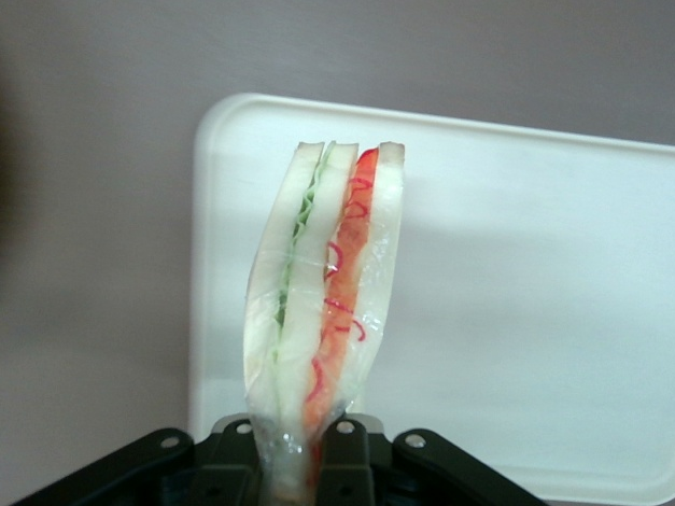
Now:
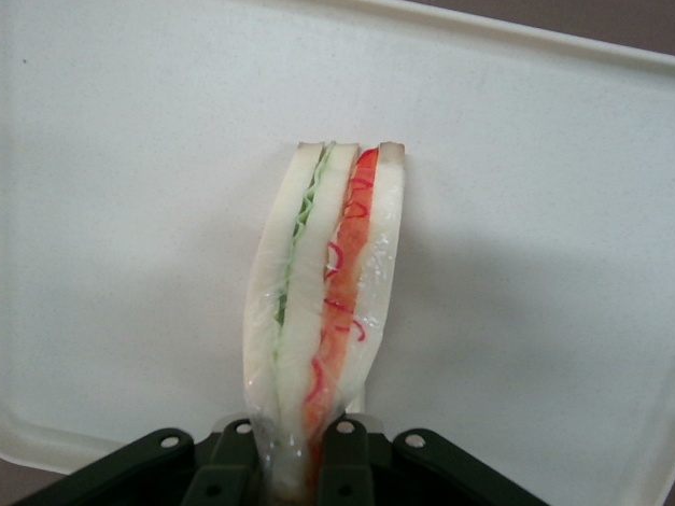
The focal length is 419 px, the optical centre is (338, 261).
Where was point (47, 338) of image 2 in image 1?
hidden
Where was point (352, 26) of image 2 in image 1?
[487, 140]
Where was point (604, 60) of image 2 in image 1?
[658, 151]
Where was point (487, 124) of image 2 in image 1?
[580, 198]
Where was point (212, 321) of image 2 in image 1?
[384, 352]
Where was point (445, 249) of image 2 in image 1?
[552, 284]
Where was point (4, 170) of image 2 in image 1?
[227, 259]
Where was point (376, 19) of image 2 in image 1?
[503, 135]
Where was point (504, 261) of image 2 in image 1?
[593, 288]
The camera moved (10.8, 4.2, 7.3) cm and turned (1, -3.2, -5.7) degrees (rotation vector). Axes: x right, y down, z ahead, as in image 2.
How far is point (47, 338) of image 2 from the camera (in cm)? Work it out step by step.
Same point in image 1: hidden, so can't triangulate
Depth ≈ 22.7 cm
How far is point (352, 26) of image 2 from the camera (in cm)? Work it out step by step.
Same point in image 1: (487, 140)
Lens distortion: small
With the camera's turn undone = (487, 140) rotated by (-1, 3.2, 5.7) degrees = (524, 162)
Parallax in x = 524 - 352 = 172 px
Pixels from centre = 524 - 338 = 186 px
Depth = (focal length * move right - pixels from centre * move ahead) / parallax = (419 * 10.8 - 186 * 7.3) / 172 = (4525.2 - 1357.8) / 172 = 3167.4 / 172 = 18.4 cm
